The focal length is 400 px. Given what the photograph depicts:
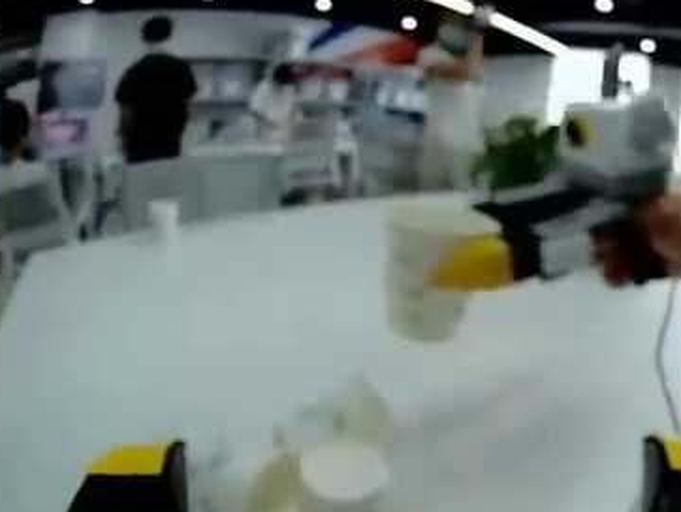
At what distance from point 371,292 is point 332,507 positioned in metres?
0.51

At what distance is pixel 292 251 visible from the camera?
89.1 centimetres

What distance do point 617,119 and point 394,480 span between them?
333 millimetres

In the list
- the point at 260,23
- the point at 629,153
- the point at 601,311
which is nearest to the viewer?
the point at 629,153

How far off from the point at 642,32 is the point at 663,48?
0.62m

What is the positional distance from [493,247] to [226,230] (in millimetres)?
892

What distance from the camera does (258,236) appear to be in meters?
0.99

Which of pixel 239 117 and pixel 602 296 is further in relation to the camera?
pixel 239 117

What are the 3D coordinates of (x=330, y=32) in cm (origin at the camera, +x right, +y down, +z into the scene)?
(-29.4, -374.3, 605.1)

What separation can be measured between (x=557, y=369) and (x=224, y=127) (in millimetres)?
6123

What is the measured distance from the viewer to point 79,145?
105.72 inches

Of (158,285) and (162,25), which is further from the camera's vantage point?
(162,25)

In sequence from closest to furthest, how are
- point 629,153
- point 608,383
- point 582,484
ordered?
1. point 629,153
2. point 582,484
3. point 608,383

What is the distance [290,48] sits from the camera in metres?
5.82

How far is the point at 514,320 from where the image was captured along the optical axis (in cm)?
59.5

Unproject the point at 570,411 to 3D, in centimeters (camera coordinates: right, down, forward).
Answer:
(25.9, 17.9, 38.0)

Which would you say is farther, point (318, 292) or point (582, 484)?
point (318, 292)

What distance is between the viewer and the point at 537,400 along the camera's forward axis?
0.41m

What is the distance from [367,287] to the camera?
0.72 metres

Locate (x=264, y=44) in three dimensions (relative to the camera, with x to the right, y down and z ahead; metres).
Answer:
(-1.318, -3.353, 5.728)

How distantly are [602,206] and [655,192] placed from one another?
46mm

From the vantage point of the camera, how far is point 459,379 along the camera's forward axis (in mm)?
455

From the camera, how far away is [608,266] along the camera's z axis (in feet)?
0.84
